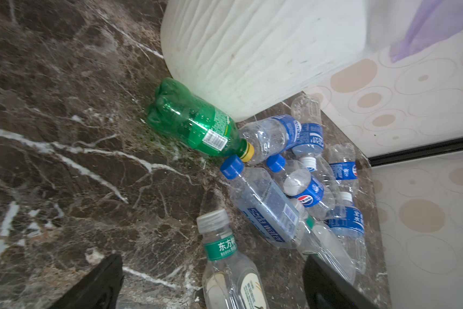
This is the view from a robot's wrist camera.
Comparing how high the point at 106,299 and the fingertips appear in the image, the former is lower.
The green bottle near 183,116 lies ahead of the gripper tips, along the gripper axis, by 14.7 centimetres.
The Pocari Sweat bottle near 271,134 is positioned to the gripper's right.
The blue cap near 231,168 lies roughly 16.4 centimetres from the fingertips.
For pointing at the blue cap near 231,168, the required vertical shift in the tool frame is down.
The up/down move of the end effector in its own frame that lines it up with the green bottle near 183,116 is 3.8 centimetres up.
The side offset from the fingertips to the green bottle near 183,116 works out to 3.1 centimetres left.
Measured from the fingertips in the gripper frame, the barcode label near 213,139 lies 0.4 centimetres right, 1.0 centimetres up and 15.5 centimetres forward.
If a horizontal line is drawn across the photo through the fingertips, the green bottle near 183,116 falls above it.
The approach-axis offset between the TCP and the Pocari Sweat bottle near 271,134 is 20.8 centimetres.
